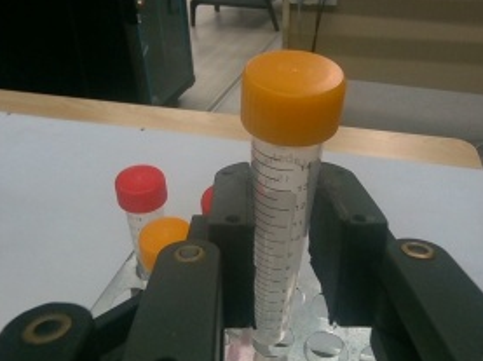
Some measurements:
Since the orange cap near column 293, row 86 won't move, the red cap near column 140, row 180 must go to the right in the image to meet it.
Pushing the orange cap near column 293, row 86 to the red cap near column 140, row 180 moves it, in depth from the camera, farther
the on-screen vertical direction for getting the orange cap near column 293, row 86 to the red cap near column 140, row 180 is down
